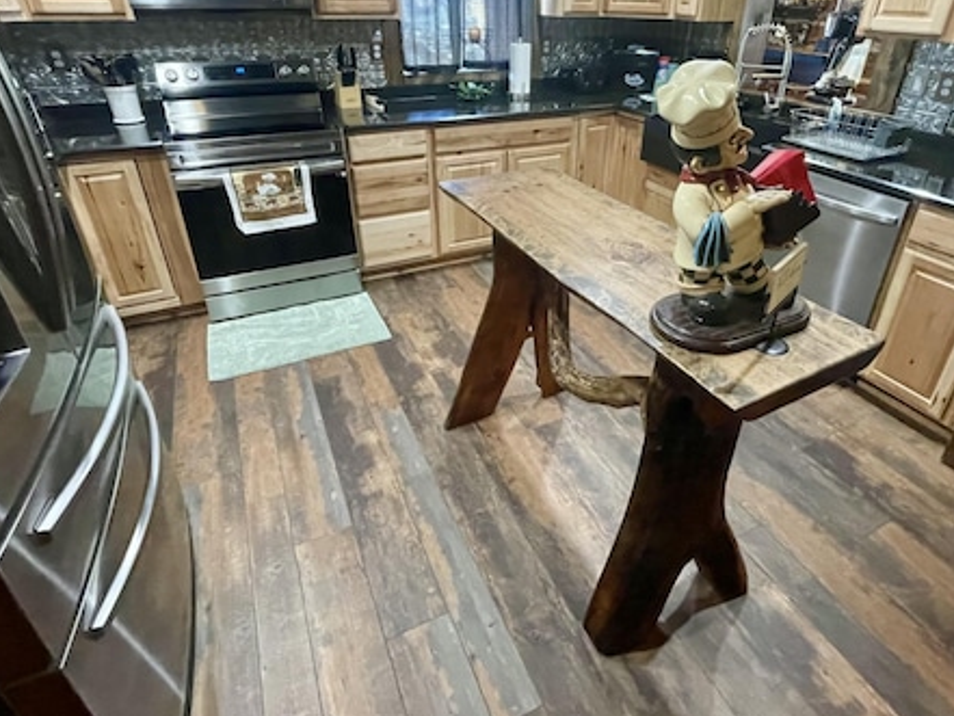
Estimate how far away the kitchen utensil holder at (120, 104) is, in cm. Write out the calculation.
Opposite edges: (119, 85), (128, 125)
True size ~ 19.8 cm
Size in the image = sqrt((128 - 119)**2 + (125 - 85)**2) = 41 px
Focal length ~ 550 px
Distance from the camera = focal length * true size / size in the image = 550 * 19.8 / 41 = 265.6 cm
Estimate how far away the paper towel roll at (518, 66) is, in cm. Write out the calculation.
Opposite edges: (520, 40), (519, 99)
True size ~ 37.8 cm
Size in the image = sqrt((520 - 519)**2 + (99 - 40)**2) = 59 px
Distance from the camera = focal length * true size / size in the image = 550 * 37.8 / 59 = 352.4 cm
